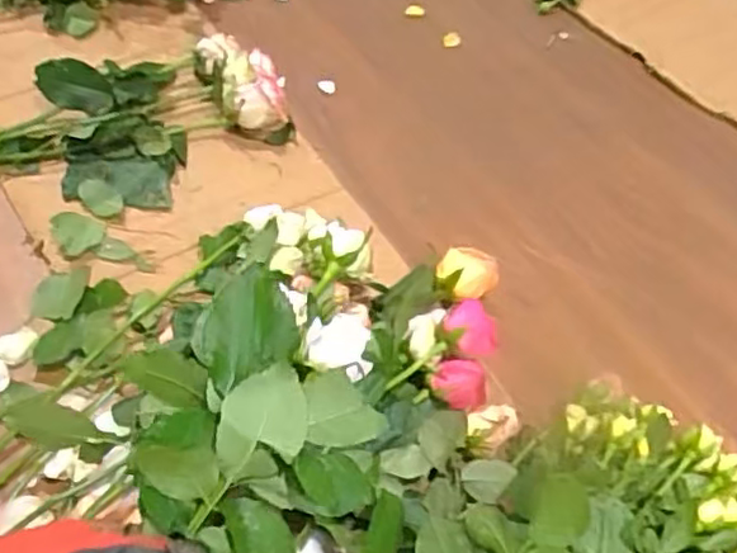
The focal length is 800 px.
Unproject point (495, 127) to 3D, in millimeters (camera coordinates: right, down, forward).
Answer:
(140, -167, 938)

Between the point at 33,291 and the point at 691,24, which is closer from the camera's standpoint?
the point at 33,291

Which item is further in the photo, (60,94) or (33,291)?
(60,94)

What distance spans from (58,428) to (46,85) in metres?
0.57

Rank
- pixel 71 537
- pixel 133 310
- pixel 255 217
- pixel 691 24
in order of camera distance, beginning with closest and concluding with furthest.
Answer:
1. pixel 71 537
2. pixel 133 310
3. pixel 255 217
4. pixel 691 24

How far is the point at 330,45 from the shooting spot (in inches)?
40.98

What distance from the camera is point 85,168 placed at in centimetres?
83.1

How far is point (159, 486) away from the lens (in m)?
0.41

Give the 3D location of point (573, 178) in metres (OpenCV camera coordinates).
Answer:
(0.217, -0.103, 0.888)

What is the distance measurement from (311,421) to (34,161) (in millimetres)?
565

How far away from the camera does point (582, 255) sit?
0.83 metres

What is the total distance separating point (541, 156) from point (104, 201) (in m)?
0.47

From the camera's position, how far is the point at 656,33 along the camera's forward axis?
1046mm

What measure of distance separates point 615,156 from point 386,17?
0.36m

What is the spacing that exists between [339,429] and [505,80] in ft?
2.21

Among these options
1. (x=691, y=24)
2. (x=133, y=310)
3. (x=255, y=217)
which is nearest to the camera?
(x=133, y=310)

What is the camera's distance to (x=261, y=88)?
2.848 feet

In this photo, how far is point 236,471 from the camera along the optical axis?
0.43 meters

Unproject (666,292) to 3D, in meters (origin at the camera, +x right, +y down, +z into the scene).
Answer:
(0.288, 0.018, 0.805)

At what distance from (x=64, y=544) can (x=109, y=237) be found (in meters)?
0.46

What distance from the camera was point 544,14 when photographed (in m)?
1.07

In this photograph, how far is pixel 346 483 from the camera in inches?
23.79
